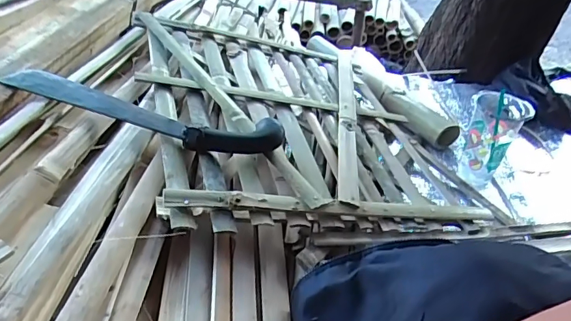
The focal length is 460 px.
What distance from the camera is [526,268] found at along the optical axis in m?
0.401

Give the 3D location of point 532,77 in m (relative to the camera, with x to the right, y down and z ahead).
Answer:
(0.589, -0.199, 1.106)

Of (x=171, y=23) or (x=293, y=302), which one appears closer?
(x=293, y=302)

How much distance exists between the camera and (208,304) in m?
0.481

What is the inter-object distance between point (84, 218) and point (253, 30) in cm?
74.2

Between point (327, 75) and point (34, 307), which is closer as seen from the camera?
point (34, 307)

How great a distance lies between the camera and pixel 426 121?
3.076ft

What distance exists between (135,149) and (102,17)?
14.61 inches

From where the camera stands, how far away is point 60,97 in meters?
0.586

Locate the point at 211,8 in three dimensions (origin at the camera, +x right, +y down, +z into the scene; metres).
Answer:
(-0.171, -0.351, 1.056)

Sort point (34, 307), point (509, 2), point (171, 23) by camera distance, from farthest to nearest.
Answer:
point (509, 2), point (171, 23), point (34, 307)

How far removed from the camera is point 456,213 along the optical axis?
701 mm

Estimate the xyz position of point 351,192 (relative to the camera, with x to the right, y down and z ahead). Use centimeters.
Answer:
(9.1, 4.4, 63.4)

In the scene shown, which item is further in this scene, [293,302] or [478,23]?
[478,23]

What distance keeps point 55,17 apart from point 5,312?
0.568m

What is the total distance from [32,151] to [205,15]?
0.520 meters

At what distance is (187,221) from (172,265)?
2.00 inches

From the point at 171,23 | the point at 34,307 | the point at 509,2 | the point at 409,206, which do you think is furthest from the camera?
the point at 509,2

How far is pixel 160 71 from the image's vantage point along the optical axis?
704 millimetres

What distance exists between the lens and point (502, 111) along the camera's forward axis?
2.453 feet

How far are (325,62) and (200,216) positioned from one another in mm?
559

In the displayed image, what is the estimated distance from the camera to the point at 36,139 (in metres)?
0.564

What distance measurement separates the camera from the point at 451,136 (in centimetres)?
91.5
